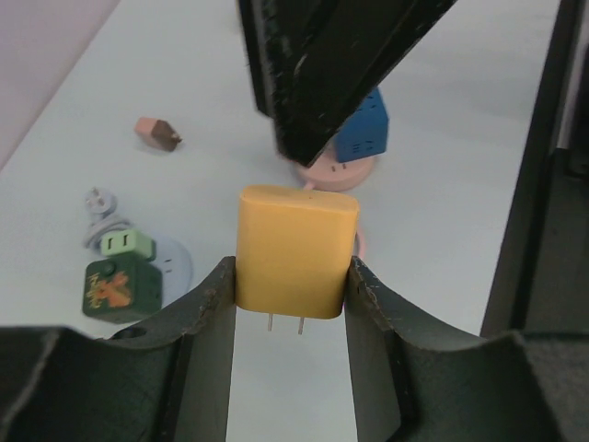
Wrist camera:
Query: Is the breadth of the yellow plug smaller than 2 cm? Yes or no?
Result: No
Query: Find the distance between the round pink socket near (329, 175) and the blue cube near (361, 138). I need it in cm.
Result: 6.0
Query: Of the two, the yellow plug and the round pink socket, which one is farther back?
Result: round pink socket
